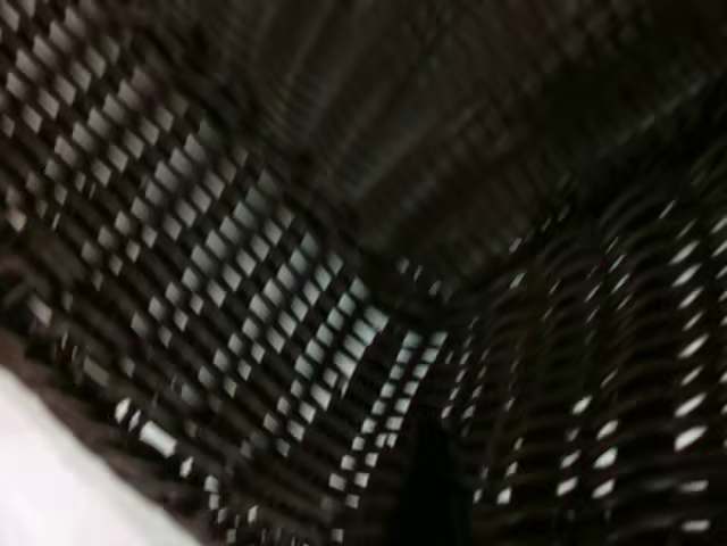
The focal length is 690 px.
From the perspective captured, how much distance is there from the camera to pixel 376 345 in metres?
0.23

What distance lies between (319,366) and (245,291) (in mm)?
35

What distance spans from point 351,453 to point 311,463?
1.3cm

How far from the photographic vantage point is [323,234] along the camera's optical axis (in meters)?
0.23

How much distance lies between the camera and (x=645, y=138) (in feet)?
0.55

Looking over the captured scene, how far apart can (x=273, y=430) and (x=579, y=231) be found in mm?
109

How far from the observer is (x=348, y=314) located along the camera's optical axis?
0.768 ft

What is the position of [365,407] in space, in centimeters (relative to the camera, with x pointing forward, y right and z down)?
(22.1, 0.3, 4.1)

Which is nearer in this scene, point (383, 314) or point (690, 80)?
point (690, 80)

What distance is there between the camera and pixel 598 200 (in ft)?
0.61

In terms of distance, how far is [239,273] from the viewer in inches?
8.91

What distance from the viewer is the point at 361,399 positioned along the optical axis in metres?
0.22

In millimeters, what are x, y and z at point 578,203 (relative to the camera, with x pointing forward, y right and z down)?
(188, 60, -21)

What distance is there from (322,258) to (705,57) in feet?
0.42

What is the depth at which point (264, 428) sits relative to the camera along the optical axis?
0.21 meters

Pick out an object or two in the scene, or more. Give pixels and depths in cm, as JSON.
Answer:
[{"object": "dark weave", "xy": [285, 274], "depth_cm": 23.0}]

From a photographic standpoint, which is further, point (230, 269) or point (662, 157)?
point (230, 269)
